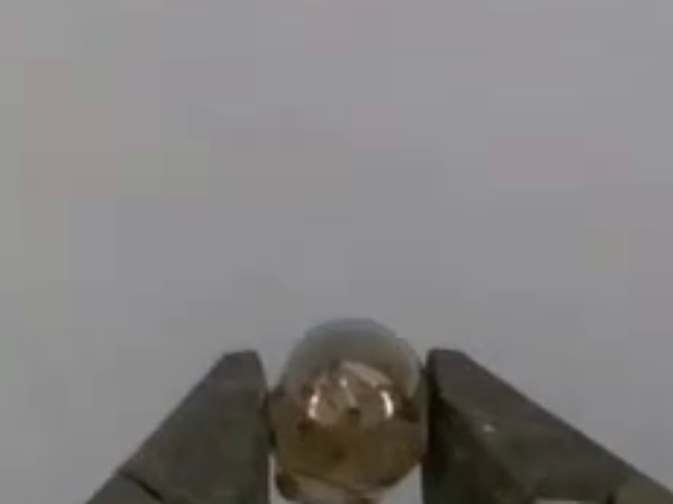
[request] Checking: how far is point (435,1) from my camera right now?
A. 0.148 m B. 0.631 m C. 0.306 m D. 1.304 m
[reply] A
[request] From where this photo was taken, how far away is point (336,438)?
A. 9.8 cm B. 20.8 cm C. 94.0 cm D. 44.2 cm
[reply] A
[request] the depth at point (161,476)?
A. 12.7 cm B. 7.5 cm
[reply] B
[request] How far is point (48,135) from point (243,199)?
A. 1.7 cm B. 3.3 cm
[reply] B
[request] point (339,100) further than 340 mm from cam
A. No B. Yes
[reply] A
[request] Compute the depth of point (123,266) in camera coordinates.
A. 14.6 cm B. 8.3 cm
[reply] A
